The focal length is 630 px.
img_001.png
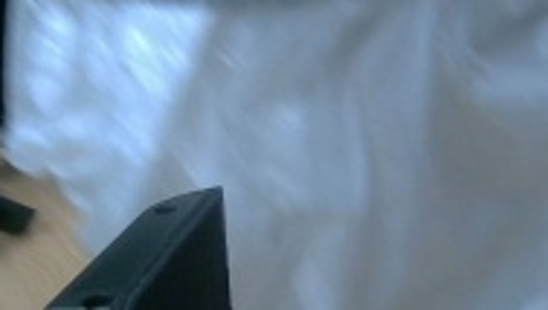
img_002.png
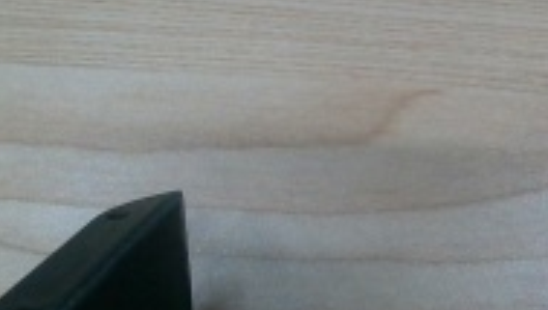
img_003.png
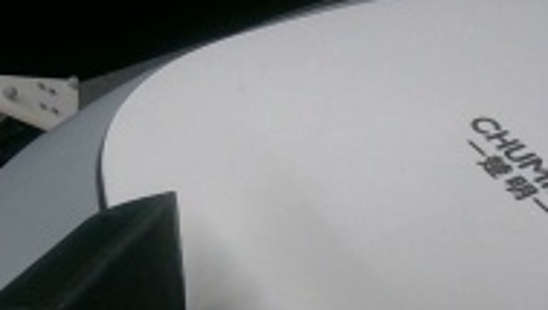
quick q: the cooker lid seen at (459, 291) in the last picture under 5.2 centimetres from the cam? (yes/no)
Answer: No.
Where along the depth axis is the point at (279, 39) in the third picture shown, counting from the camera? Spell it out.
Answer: Eighteen centimetres.
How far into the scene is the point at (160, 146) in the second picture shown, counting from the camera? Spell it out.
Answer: Thirteen centimetres.
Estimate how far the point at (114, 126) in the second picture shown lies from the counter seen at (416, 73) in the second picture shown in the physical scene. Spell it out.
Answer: Six centimetres.
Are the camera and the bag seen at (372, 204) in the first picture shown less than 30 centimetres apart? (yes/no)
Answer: Yes.
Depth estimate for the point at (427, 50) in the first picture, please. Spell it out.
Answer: Sixteen centimetres.
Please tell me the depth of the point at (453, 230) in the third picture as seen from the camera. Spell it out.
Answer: Twelve centimetres.
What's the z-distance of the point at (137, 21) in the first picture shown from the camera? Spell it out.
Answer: Seventeen centimetres.
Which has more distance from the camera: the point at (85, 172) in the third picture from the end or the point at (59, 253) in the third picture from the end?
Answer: The point at (59, 253) in the third picture from the end.
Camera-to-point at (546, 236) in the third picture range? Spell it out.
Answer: Eleven centimetres.
